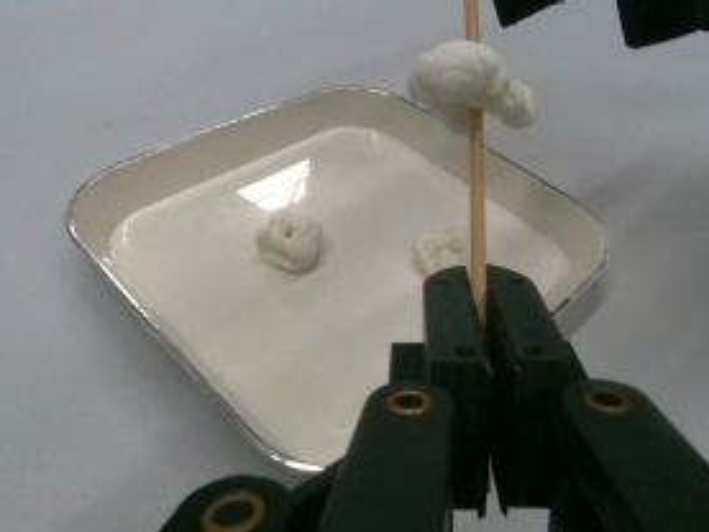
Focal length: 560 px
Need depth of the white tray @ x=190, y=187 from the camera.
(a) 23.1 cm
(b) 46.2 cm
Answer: (a) 23.1 cm
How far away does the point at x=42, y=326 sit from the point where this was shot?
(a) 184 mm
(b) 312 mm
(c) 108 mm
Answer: (a) 184 mm
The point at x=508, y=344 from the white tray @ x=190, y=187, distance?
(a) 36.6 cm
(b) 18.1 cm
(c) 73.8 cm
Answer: (b) 18.1 cm
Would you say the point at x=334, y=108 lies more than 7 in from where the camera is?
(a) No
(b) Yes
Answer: (b) Yes
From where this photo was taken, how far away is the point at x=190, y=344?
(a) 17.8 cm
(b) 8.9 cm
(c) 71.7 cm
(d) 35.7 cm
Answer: (a) 17.8 cm
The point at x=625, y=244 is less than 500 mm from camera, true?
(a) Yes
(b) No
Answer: (a) Yes
